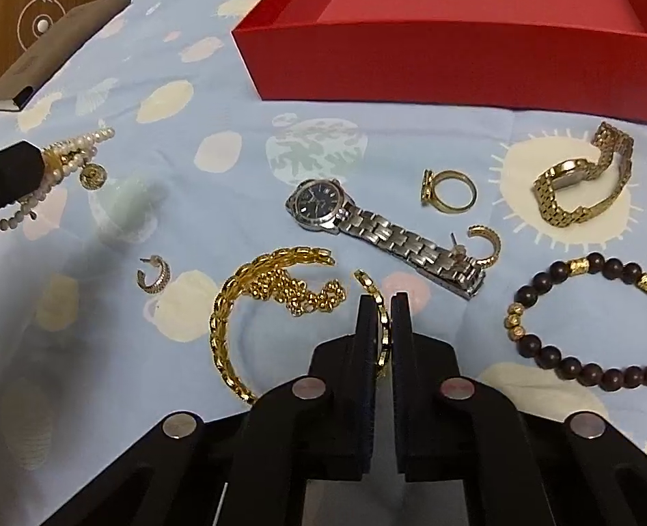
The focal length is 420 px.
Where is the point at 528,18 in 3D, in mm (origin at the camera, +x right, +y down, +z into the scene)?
(132, -158, 217)

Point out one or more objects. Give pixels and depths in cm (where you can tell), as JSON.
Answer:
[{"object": "silver watch", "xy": [383, 232], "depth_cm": 16.6}, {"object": "gold chain bracelet", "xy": [297, 292]}]

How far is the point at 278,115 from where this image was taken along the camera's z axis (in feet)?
0.731

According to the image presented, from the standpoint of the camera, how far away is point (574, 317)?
0.129m

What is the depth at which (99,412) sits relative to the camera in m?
0.160

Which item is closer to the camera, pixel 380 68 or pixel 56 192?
pixel 380 68

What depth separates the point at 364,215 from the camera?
17.2cm

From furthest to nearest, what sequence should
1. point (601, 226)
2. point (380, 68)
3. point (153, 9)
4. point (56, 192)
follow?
point (153, 9) → point (56, 192) → point (380, 68) → point (601, 226)

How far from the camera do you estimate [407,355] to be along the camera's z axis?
98mm

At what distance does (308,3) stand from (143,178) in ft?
0.542

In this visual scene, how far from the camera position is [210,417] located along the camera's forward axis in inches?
5.86

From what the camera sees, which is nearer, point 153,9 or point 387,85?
point 387,85

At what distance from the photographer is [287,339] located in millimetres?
157

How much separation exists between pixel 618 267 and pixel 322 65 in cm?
16.7

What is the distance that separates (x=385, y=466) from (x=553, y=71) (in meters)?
0.174

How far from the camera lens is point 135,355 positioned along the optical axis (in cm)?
17.0

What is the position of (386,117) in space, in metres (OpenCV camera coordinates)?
(0.031, -0.073, 0.201)

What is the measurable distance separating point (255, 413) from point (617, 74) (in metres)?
0.190
